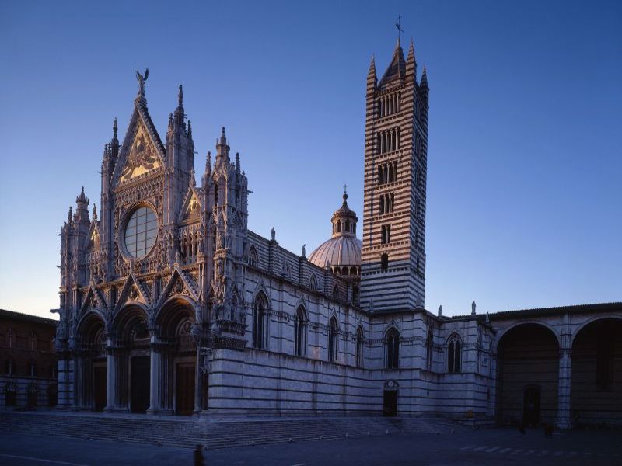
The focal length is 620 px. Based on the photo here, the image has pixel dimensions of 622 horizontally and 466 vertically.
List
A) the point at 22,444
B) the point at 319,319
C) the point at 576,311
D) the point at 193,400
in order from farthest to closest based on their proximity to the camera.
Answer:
1. the point at 576,311
2. the point at 319,319
3. the point at 193,400
4. the point at 22,444

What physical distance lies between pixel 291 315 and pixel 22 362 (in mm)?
25174

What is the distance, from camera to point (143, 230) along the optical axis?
40812mm

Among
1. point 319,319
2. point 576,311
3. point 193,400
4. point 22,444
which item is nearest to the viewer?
point 22,444

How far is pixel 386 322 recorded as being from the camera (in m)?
49.2

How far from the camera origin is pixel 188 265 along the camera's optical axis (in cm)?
3594

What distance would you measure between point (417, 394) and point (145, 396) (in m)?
20.1

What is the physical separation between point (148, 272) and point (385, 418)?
19540 millimetres

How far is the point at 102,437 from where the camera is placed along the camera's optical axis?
102ft

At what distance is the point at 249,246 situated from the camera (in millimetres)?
43562

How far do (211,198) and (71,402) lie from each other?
679 inches

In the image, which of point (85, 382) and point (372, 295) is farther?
point (372, 295)

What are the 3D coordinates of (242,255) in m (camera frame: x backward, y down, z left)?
(-35.09, 1.25, 3.85)

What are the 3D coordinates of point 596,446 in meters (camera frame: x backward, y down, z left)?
(-33.53, 11.58, -15.45)

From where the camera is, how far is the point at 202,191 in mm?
36500

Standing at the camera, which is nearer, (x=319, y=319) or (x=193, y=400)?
(x=193, y=400)

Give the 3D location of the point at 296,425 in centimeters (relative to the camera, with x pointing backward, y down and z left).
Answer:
(-3422, 1062, 79)

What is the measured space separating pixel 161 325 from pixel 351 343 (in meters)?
16.1

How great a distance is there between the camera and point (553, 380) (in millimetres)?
56562

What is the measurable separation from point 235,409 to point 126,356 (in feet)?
31.1

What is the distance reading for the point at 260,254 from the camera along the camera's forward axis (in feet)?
147

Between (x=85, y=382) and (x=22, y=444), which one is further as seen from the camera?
(x=85, y=382)

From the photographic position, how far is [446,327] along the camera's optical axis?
168 ft
